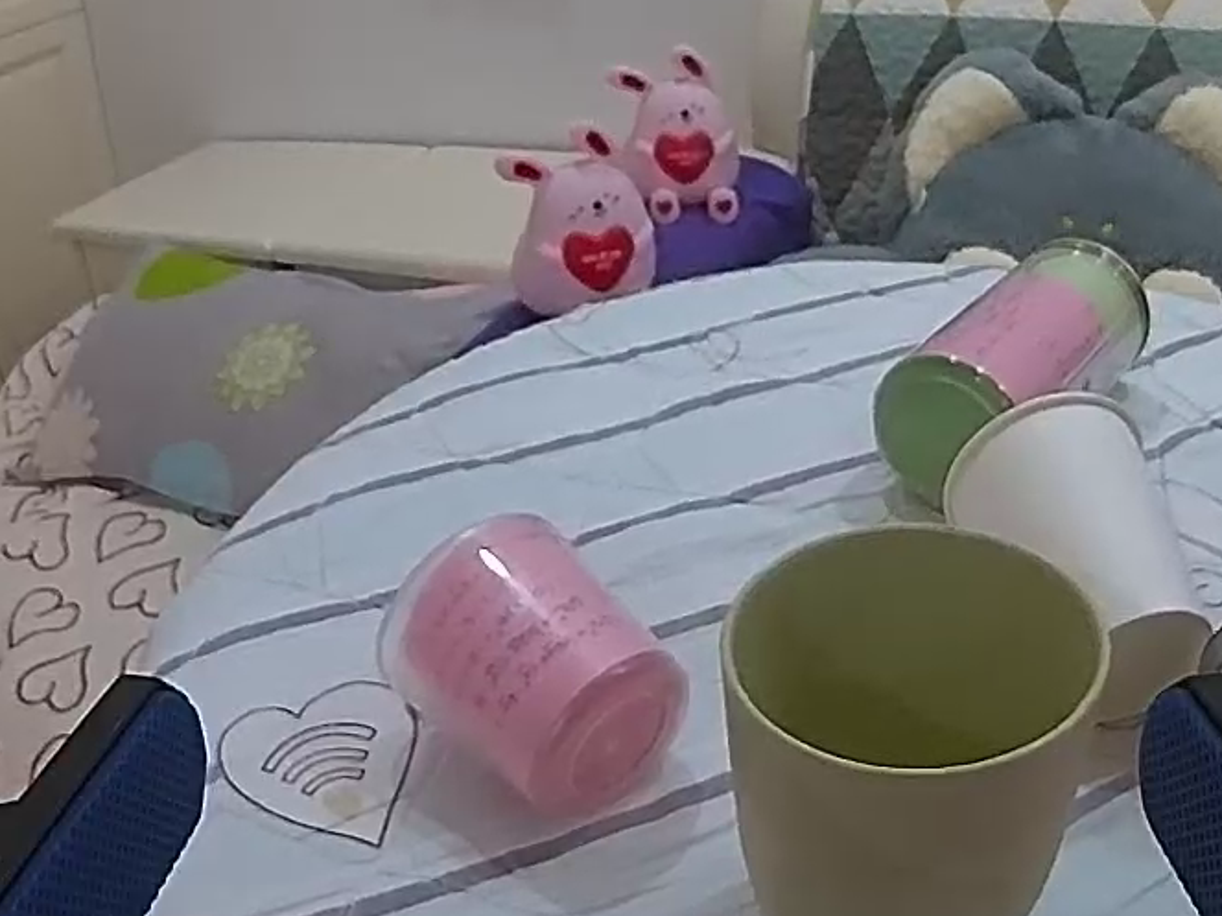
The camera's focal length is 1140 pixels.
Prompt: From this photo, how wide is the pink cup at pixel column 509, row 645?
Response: Approx. 2.3 inches.

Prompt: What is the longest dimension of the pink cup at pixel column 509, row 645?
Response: Approx. 3.3 inches.

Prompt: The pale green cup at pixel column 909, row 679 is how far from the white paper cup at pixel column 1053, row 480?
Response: Approx. 4.1 inches.

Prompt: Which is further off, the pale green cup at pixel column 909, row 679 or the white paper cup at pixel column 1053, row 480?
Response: The white paper cup.

